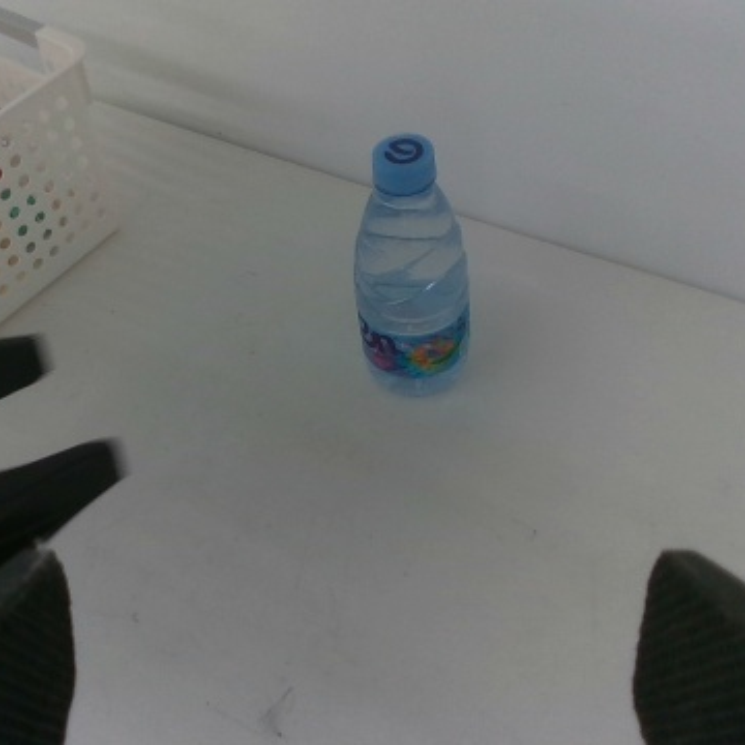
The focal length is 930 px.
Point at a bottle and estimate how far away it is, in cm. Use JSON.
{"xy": [412, 280], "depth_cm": 49.0}
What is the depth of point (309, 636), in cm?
48.9
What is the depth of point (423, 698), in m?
0.46
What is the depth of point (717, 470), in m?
0.52
